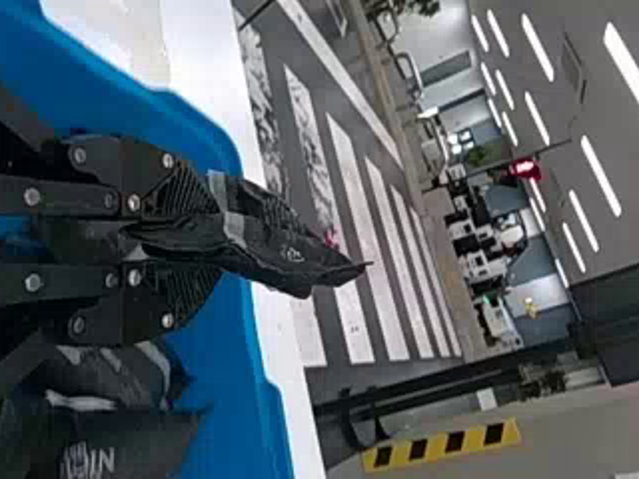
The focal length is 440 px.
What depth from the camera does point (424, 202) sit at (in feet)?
23.081

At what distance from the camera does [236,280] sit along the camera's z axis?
1.060 ft

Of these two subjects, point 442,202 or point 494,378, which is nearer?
point 494,378

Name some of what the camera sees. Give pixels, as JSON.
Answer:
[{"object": "packet", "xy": [286, 256]}]

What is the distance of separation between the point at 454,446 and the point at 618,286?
1157mm

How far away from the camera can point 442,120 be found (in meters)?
8.782

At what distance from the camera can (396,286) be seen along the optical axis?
4.042 metres

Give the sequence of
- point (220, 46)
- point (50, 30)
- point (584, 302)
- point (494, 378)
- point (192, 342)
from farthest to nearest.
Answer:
1. point (494, 378)
2. point (584, 302)
3. point (220, 46)
4. point (192, 342)
5. point (50, 30)

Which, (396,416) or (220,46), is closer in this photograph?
(220,46)

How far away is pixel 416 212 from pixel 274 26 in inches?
154.18

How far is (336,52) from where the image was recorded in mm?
5525

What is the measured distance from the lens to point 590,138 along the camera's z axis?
5635 millimetres

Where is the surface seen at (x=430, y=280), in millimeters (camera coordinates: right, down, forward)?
(1499, 551, 5739)

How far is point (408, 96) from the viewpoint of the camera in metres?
8.167

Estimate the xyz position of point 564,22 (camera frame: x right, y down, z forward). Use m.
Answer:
(2.989, -2.655, 5.012)

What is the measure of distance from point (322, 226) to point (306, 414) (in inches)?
95.98

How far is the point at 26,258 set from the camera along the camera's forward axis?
232 mm

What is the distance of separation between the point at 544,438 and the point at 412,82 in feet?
24.767
